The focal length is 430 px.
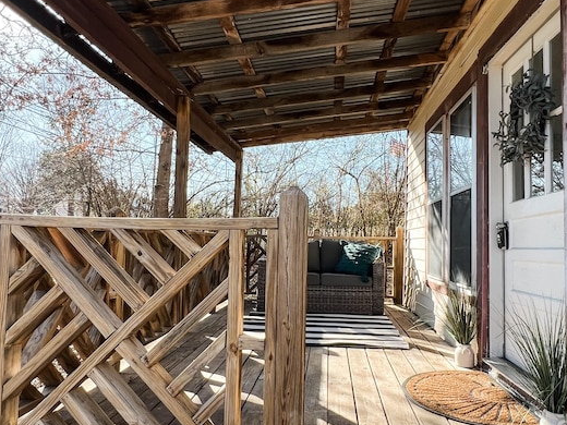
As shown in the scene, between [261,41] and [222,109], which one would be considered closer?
[261,41]

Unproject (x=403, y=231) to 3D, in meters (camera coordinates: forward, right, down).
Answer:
(6.39, 1.83, 0.29)

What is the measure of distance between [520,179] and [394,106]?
3.14m

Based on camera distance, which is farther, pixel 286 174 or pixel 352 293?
pixel 286 174

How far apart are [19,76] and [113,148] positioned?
7.32 ft

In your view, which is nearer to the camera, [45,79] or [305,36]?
[305,36]

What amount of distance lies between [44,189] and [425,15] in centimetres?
949

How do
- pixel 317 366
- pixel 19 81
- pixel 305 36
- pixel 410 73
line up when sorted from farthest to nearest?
pixel 19 81
pixel 410 73
pixel 305 36
pixel 317 366

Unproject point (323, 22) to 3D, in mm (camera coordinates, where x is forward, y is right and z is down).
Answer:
(3452, 325, -1530)

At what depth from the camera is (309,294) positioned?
5198 mm

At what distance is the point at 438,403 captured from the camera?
2218 millimetres

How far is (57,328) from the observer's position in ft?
7.22

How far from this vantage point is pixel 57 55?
9.12m

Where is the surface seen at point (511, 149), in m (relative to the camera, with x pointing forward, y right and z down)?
(2.50, 1.38, -0.38)

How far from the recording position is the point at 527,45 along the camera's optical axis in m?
2.54

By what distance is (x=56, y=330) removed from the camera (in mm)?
2211

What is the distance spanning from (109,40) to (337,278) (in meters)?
3.55

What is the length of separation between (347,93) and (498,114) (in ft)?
7.84

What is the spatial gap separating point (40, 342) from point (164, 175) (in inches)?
256

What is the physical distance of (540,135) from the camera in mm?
2272

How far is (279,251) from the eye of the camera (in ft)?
4.74

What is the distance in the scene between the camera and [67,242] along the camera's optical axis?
5.74ft

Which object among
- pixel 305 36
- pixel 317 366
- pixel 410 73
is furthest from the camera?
pixel 410 73
